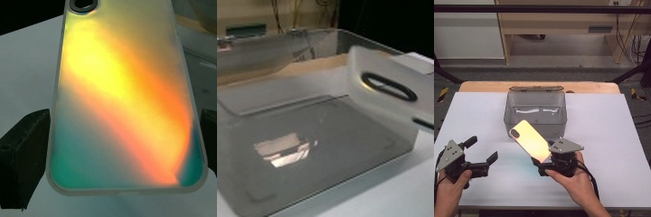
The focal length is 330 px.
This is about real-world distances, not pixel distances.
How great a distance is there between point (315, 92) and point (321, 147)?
224 mm

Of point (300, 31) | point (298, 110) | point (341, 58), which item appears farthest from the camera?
point (341, 58)

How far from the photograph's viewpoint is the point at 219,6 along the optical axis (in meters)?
1.453

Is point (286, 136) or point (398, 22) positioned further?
point (398, 22)

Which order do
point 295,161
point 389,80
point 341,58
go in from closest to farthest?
point 389,80
point 295,161
point 341,58

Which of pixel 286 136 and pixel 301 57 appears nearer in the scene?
pixel 286 136

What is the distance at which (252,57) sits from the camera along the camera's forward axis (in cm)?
39.0

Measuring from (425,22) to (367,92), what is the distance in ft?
5.055

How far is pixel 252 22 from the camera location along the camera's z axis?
5.205 feet

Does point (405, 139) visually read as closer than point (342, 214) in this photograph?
No

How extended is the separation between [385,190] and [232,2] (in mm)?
1375

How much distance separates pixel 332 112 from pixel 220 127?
0.085m

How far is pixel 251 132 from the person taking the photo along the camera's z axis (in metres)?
0.219

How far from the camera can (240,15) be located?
1533 mm

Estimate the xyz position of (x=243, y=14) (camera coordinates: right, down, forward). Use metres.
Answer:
(-0.383, -0.437, 1.538)

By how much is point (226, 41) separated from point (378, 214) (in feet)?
0.778

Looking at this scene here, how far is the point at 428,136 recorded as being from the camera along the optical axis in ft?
1.381

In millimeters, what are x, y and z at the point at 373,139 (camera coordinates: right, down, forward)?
(45, 30, 318)

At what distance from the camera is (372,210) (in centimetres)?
29.1

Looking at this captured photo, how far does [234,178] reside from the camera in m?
0.241

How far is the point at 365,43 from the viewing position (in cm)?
41.8

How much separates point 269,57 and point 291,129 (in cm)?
18.9

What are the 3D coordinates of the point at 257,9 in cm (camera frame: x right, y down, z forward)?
(-32.4, -46.7, 157.1)
